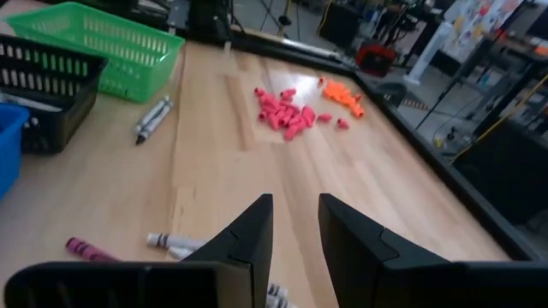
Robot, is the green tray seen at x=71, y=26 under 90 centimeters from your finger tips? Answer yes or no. Yes
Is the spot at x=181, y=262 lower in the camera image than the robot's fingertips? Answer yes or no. Yes
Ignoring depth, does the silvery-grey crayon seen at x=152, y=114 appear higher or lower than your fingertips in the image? Higher
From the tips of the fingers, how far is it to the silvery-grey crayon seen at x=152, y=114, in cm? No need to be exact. 26
